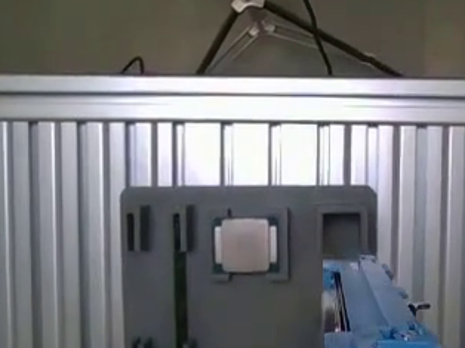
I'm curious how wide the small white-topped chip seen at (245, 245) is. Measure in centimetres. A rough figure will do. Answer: 5 cm
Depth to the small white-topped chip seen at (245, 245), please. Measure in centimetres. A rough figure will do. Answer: 46 cm, roughly.
